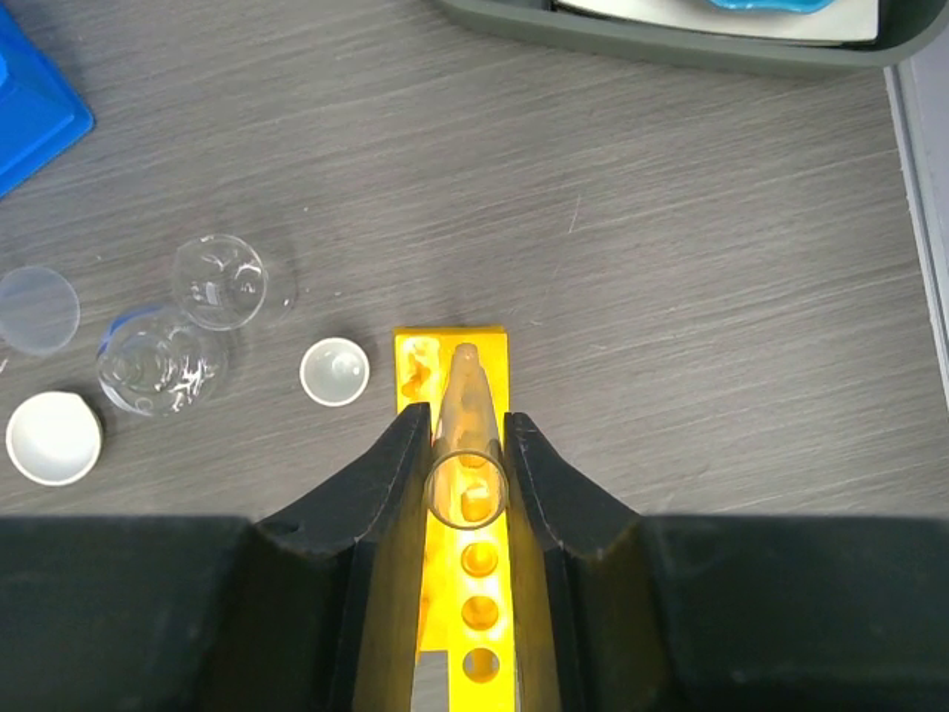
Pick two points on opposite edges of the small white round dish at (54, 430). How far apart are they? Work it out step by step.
Actual size ≈ 6.5 cm
Edge pixels: (54, 392), (54, 485)
Size in pixels = 485 − 392 = 93 px
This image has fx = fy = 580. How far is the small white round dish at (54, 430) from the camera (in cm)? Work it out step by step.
Depth = focal length × actual size ÷ size in pixels = 580 × 6.5 ÷ 93 = 40.5 cm
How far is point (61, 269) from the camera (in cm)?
41.6
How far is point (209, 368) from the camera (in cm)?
38.7
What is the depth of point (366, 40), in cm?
40.8
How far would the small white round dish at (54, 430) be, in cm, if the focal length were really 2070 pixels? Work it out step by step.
Depth = focal length × actual size ÷ size in pixels = 2070 × 6.5 ÷ 93 = 144.7 cm
